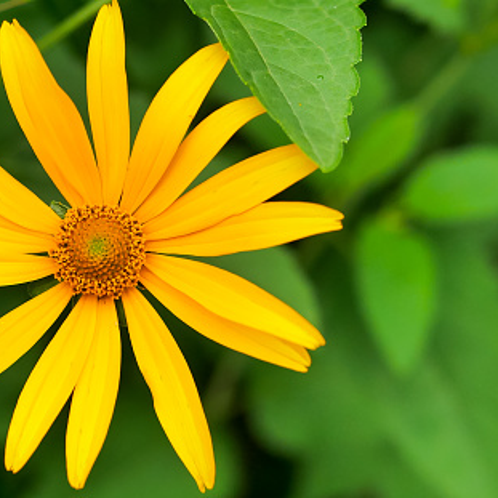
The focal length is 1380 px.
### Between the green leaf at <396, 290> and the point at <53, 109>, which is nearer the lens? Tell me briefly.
The point at <53, 109>, by the look of it.

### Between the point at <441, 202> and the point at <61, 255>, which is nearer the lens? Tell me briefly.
The point at <61, 255>, by the look of it.

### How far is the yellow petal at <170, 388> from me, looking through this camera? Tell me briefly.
Maybe 18.2 cm.

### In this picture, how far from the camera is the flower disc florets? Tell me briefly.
The flower disc florets sits about 19.2 cm away.

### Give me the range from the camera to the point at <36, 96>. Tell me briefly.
About 18.1 cm from the camera.

